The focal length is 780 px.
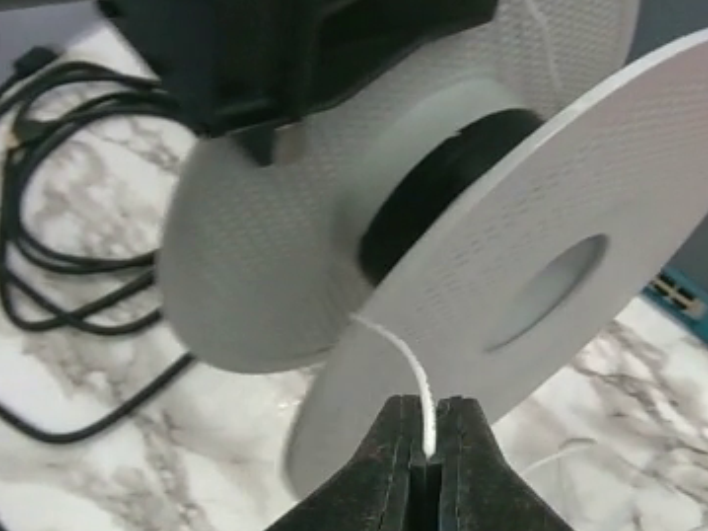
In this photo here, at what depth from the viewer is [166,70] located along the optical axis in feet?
0.485

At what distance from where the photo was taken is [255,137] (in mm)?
147

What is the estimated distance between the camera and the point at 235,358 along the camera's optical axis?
0.262 meters

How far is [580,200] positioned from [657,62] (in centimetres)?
3.9

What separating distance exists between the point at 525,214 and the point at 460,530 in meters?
0.107

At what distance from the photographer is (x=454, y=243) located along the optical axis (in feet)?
0.545

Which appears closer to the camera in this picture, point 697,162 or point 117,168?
point 697,162

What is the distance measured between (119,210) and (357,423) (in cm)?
39.8

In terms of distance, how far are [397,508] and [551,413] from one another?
391mm

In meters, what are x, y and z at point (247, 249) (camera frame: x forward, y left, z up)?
(0.229, 0.030, 0.004)

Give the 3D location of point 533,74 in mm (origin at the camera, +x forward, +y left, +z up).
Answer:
(246, -58, 61)

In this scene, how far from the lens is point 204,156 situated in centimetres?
19.7

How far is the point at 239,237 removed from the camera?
224 mm

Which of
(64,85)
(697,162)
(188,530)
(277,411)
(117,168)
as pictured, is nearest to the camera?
(697,162)

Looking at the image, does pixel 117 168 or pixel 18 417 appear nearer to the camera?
pixel 18 417

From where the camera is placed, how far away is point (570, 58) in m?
0.253

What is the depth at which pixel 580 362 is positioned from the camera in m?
0.473

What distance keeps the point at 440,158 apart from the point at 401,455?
13.2 cm

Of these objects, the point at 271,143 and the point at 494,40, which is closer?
the point at 271,143

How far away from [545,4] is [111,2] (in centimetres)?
13.2

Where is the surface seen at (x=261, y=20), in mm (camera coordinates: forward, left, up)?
(134, 15, 40)

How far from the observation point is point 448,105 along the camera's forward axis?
227 millimetres

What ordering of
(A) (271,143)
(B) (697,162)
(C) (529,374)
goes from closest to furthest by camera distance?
1. (A) (271,143)
2. (B) (697,162)
3. (C) (529,374)
